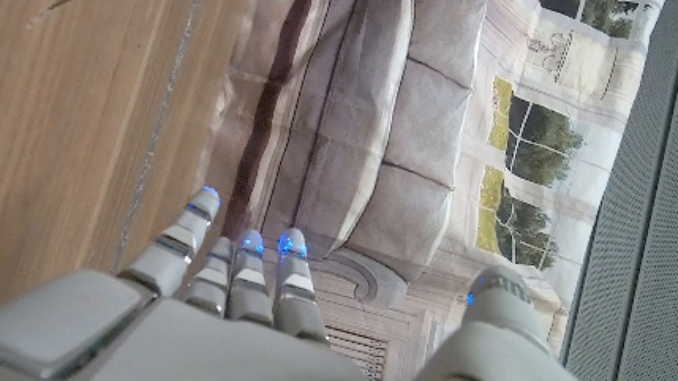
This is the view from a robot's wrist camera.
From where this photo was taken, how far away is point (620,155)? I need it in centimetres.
Close to 152.0 cm.
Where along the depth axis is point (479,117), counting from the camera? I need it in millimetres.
It's 741 mm away.
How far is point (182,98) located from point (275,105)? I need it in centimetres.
I get 23.3 cm.
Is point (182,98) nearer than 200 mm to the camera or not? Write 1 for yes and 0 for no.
0
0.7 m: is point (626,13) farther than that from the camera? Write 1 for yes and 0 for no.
1
